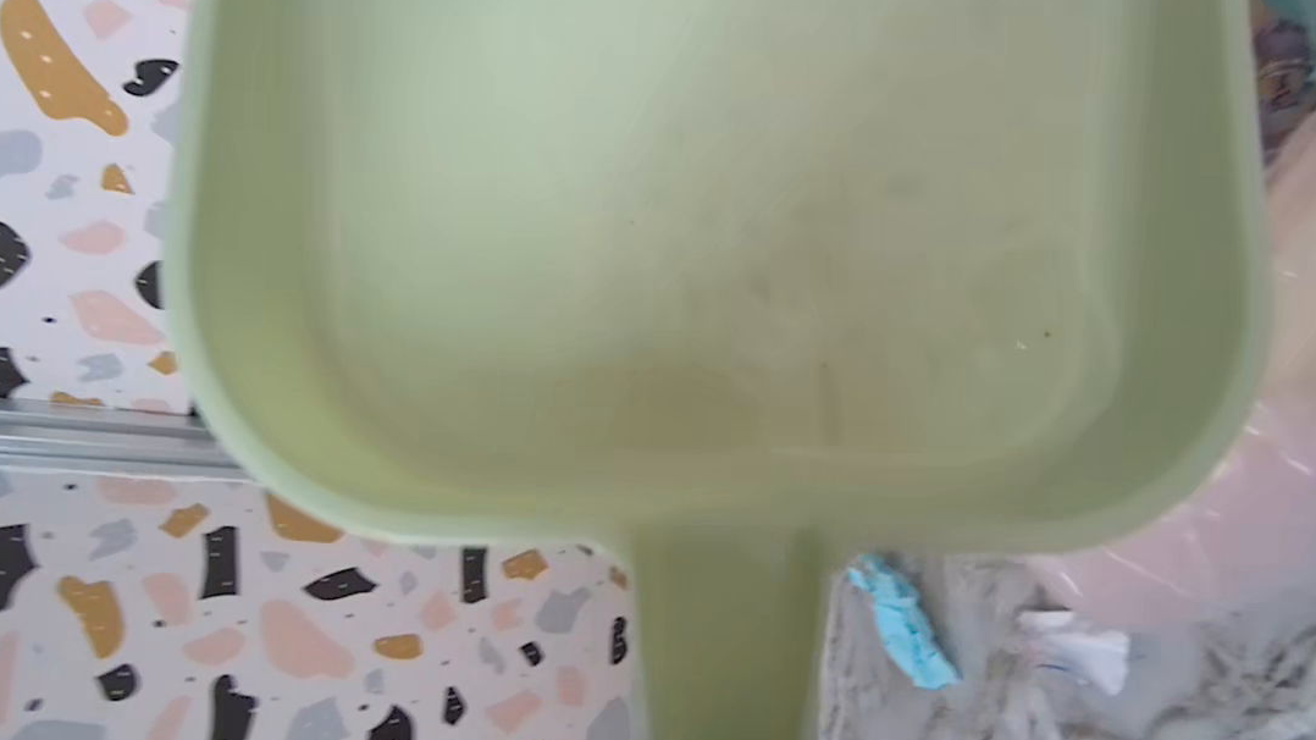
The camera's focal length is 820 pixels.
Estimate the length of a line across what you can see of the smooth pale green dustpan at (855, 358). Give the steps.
True span ≈ 11.1 cm
Edges: (173, 292), (1250, 397)
Span in pixels = sqrt((1250 - 173)^2 + (397 - 292)^2) = 1082 px
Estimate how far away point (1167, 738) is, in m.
0.386
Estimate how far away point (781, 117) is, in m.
0.112
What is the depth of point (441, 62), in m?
0.111
